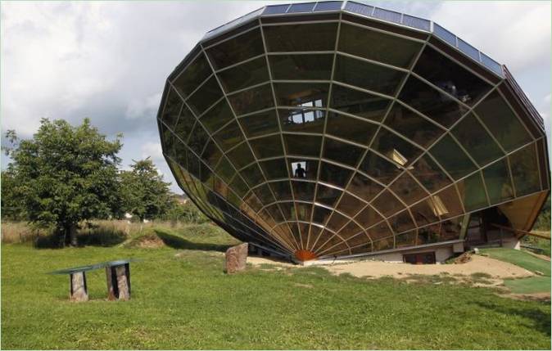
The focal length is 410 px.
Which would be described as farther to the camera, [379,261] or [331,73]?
[379,261]

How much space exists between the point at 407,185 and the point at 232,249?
25.7 ft

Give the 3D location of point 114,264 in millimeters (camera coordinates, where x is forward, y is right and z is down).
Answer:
(11719, -4662, 2573)

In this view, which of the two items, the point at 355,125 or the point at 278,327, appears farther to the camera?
the point at 355,125

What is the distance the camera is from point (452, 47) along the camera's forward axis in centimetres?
1382

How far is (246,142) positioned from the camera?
17.8 meters

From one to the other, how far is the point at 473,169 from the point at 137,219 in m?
46.3

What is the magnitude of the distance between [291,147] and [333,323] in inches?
365

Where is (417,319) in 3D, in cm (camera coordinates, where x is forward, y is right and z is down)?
(934, 324, 331)

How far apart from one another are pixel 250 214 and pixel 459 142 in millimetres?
10119

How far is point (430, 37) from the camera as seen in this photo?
44.6 feet

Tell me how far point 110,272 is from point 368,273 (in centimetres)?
959

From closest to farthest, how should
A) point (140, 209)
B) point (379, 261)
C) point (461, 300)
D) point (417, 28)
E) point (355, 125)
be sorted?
point (461, 300) → point (417, 28) → point (355, 125) → point (379, 261) → point (140, 209)

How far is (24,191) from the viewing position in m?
27.8

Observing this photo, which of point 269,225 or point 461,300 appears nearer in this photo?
point 461,300

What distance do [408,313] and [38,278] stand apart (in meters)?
14.0

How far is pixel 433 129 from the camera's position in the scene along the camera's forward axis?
15.6m

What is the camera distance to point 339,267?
17.7m

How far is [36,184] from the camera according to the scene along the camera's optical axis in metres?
27.9

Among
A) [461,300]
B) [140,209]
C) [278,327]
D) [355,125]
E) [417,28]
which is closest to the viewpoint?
[278,327]

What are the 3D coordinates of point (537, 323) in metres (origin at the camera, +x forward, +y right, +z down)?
(8.66, 5.57, 3.16)

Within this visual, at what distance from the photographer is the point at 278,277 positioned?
1575 cm

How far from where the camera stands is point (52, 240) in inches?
1240
